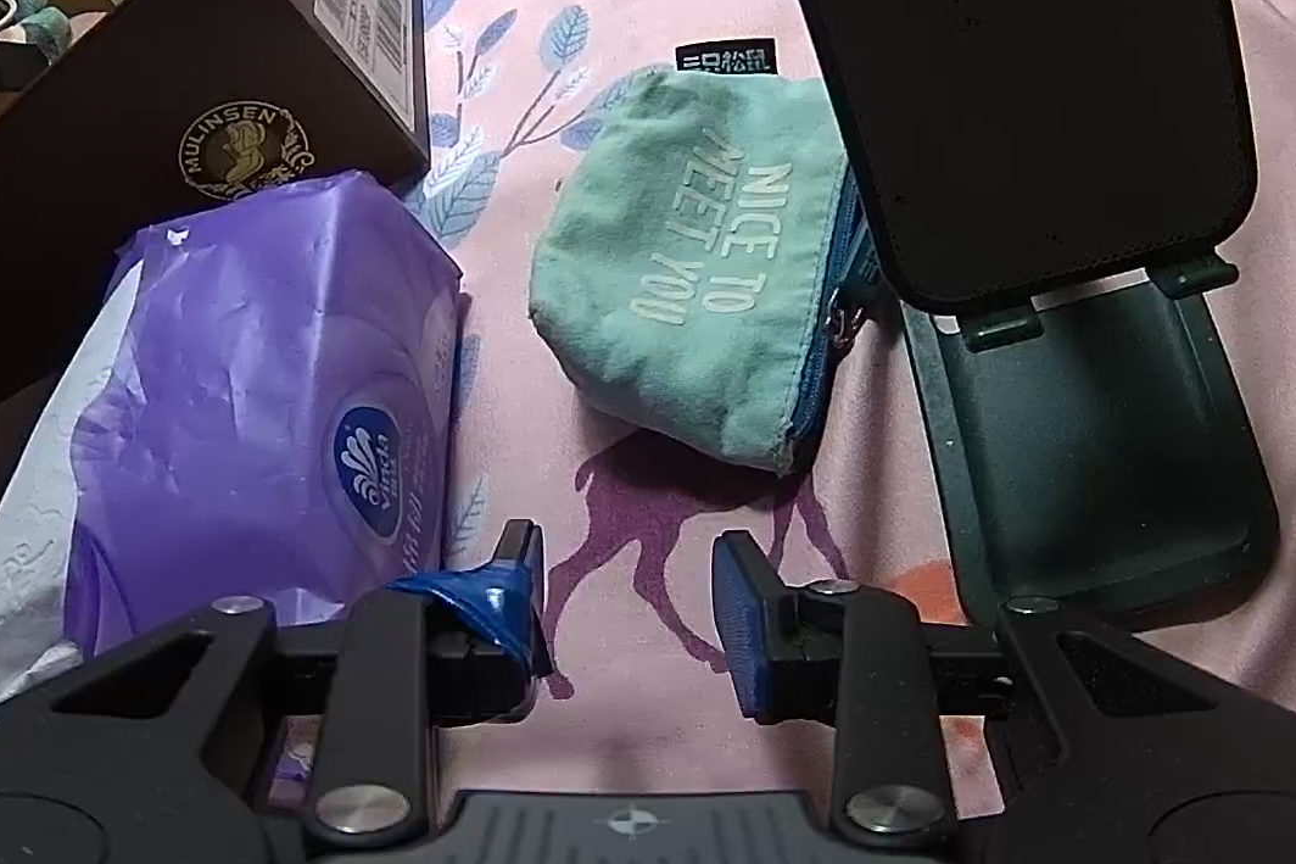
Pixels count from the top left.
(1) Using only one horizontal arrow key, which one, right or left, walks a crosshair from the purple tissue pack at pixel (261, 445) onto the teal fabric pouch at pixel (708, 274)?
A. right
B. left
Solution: A.
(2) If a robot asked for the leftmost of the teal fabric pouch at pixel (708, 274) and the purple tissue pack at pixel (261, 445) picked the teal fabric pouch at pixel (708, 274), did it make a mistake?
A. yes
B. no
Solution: A.
